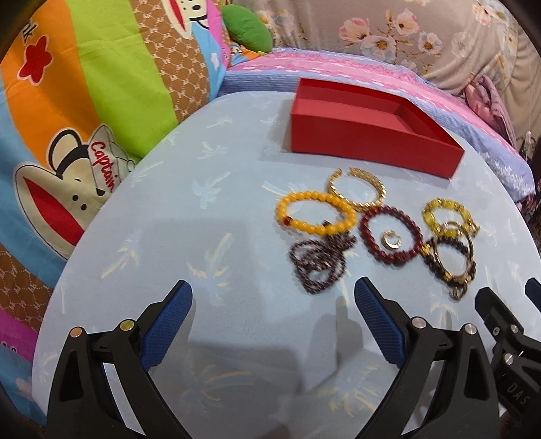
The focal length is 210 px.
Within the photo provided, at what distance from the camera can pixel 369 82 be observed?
458 mm

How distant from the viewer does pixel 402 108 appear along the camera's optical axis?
34.7cm

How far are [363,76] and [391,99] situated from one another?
0.902ft

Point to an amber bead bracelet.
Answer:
(316,211)

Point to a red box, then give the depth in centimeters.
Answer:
(370, 135), 20.4 centimeters

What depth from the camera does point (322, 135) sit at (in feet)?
0.71

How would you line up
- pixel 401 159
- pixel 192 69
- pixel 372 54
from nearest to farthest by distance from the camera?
pixel 401 159 → pixel 192 69 → pixel 372 54

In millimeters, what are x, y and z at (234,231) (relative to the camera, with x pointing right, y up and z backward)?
(-29, -9, -169)

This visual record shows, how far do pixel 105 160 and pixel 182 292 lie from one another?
269 millimetres

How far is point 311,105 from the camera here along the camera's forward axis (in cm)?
35.6

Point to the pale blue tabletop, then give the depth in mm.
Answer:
[162, 237], 164 mm

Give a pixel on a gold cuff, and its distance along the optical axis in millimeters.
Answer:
[358,188], 202 millimeters

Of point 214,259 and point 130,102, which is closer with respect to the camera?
point 214,259

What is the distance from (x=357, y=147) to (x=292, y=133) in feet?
0.25

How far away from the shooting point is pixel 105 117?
7.96 inches

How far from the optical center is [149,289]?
133mm

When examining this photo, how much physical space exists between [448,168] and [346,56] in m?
1.10

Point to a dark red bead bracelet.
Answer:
[391, 235]

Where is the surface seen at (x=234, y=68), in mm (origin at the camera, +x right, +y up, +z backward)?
(-112, 469, -524)

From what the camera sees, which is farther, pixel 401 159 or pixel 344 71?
pixel 344 71

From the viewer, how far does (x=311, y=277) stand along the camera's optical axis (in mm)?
141

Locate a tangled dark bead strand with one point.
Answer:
(319, 261)

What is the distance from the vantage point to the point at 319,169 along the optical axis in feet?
0.72
